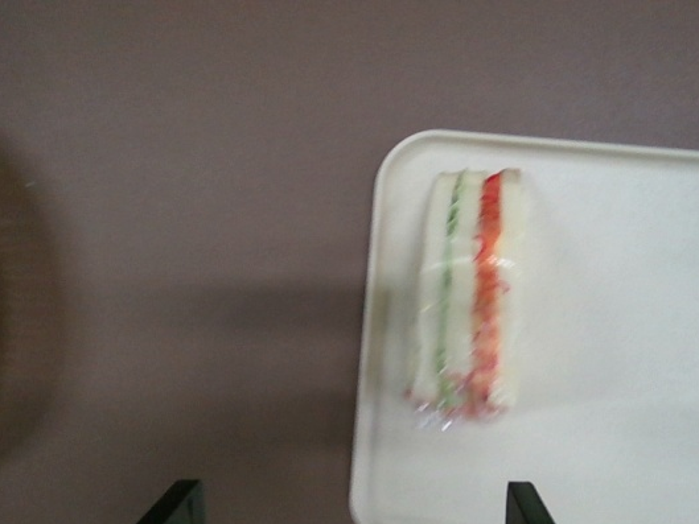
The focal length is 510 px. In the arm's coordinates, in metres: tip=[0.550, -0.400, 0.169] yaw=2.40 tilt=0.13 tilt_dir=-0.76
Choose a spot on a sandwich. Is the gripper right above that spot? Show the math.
Sandwich: at (471, 293)
Going straight down, the gripper lands at: (410, 364)
Gap right in the image ≈ 0.037 m
Gap up in the image ≈ 0.049 m
Image right, in the arm's axes = (cos(yaw), sin(yaw)) = (cos(2.40), sin(2.40)) = (-0.737, 0.675)
Image up, in the arm's axes = (-sin(yaw), cos(yaw)) = (-0.675, -0.737)
Move = gap right × image right + gap up × image up = 0.037 × (-0.737, 0.675) + 0.049 × (-0.675, -0.737) = (-0.060, -0.011) m
Goal = tip + move = (0.550, -0.400) + (-0.060, -0.011) = (0.490, -0.411) m
Length of the move = √((-0.060)² + (-0.011)²) = 0.061 m
Lined up (within 0.02 m)? 0.061 ≥ 0.02, so no
